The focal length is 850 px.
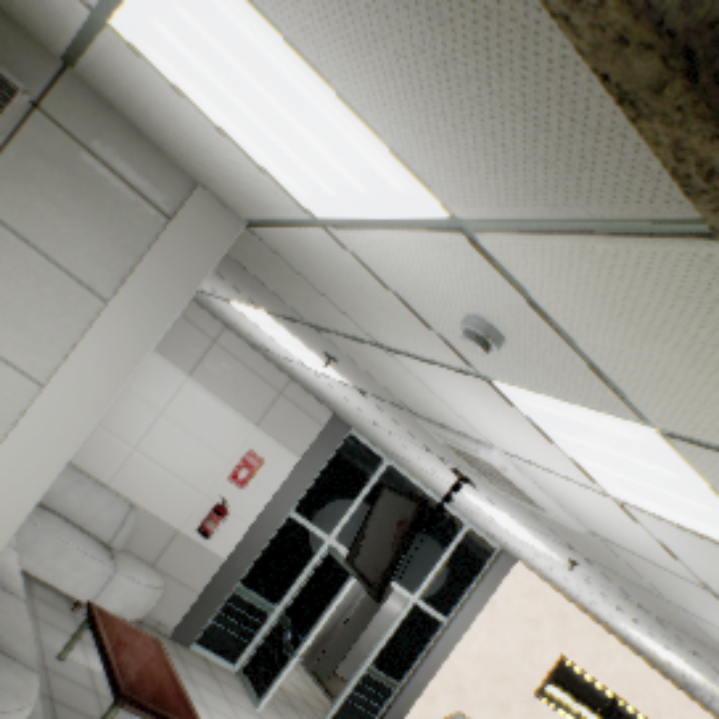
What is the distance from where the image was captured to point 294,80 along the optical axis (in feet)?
7.39

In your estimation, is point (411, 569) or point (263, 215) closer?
point (263, 215)

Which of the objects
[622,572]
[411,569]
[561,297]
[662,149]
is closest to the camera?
[662,149]

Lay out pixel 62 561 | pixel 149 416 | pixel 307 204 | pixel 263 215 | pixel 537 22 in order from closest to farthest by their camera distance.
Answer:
1. pixel 537 22
2. pixel 307 204
3. pixel 263 215
4. pixel 62 561
5. pixel 149 416

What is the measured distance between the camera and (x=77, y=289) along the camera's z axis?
12.7ft

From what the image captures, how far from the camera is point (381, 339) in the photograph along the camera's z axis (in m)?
4.40

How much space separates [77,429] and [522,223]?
2.58m

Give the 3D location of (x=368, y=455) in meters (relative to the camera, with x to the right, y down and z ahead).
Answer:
(0.10, 1.25, 10.45)

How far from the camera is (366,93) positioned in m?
2.05

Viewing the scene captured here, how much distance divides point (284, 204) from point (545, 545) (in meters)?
5.39

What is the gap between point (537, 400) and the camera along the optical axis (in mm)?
3427

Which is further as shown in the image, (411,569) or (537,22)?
(411,569)

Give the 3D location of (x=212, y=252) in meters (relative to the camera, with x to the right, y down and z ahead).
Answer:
(-0.71, -0.49, 4.10)

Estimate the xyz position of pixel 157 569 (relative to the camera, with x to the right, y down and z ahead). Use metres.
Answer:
(-2.33, 2.45, 9.46)

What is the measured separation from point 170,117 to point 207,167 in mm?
343

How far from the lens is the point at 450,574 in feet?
36.9

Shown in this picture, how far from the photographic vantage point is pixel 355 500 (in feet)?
34.2

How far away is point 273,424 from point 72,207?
20.2 ft

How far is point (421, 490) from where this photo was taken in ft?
35.6

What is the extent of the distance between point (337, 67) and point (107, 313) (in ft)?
7.38

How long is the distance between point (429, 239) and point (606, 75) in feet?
4.48

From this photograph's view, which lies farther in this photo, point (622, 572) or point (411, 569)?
point (411, 569)

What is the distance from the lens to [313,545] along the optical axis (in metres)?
10.3
